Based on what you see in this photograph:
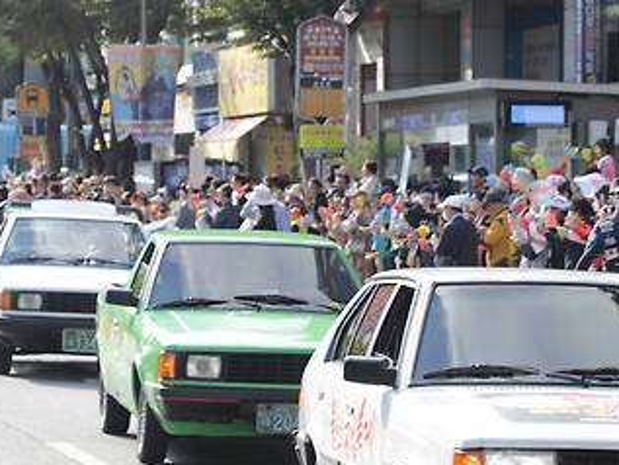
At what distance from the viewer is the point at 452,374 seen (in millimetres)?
9868

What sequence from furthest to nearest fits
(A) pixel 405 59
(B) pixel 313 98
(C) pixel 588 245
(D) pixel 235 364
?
(A) pixel 405 59, (B) pixel 313 98, (C) pixel 588 245, (D) pixel 235 364

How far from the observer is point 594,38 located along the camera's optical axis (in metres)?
43.5

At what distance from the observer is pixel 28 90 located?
236 ft

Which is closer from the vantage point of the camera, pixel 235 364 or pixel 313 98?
pixel 235 364

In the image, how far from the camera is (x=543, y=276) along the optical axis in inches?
409

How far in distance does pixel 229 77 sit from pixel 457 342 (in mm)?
59588

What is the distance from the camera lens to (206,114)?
73.0m

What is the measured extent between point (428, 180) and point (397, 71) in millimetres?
22028

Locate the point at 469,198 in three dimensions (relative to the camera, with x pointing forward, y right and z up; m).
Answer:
(24.33, 1.56, 0.33)

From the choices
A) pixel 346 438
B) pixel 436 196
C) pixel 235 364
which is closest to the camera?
pixel 346 438

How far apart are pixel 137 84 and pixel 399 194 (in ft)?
92.7

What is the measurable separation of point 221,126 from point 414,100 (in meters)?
34.3

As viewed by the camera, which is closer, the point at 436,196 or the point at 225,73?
the point at 436,196

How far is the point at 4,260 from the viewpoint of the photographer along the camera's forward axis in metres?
24.0

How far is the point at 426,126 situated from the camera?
34.8 m

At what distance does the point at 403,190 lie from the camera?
1198 inches

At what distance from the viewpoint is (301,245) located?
16779mm

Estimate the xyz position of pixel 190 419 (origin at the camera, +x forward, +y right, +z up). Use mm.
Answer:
(15139, -721, -1129)

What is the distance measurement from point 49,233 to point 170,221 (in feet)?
26.8

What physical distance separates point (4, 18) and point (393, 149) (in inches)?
884

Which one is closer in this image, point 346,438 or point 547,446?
point 547,446

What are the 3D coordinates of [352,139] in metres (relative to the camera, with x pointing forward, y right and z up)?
(54.55, 0.94, 2.02)
